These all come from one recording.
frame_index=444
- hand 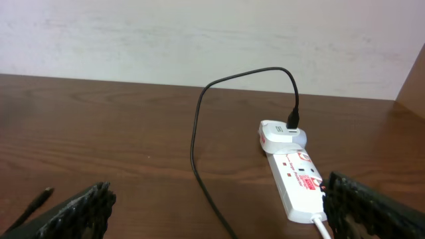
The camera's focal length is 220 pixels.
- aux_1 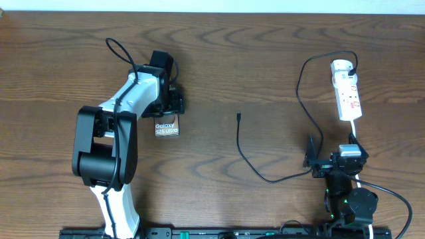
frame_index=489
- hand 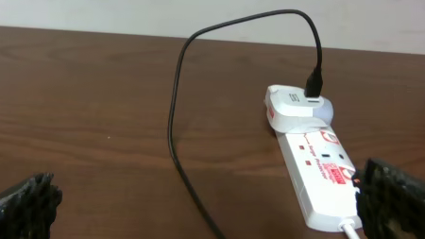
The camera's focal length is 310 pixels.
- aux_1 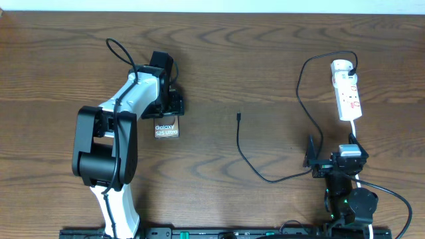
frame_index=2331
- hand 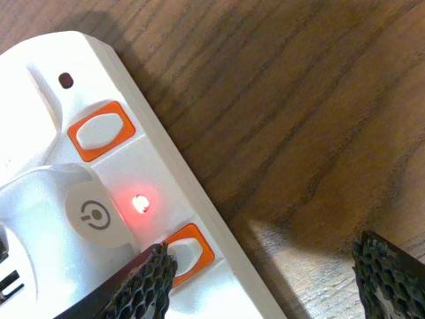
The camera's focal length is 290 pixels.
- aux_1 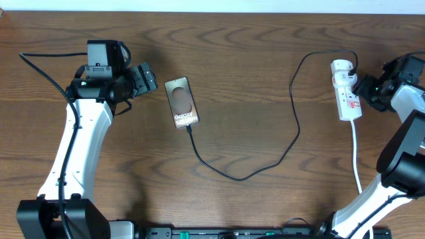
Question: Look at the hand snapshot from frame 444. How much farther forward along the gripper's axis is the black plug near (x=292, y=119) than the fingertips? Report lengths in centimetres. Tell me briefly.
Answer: 23.6 cm more.

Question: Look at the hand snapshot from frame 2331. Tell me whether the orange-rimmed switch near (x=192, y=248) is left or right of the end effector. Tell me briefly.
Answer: From what I can see, left.

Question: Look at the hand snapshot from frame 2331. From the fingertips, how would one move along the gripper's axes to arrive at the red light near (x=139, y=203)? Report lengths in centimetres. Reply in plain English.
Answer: Looks like 4.1 cm to the left, 1.3 cm up and 1.6 cm forward.

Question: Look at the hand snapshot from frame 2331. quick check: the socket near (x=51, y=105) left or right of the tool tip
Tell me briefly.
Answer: Confirmed: left.

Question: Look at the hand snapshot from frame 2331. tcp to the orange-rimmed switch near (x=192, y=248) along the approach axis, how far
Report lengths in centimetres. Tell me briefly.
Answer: Something like 0.8 cm.

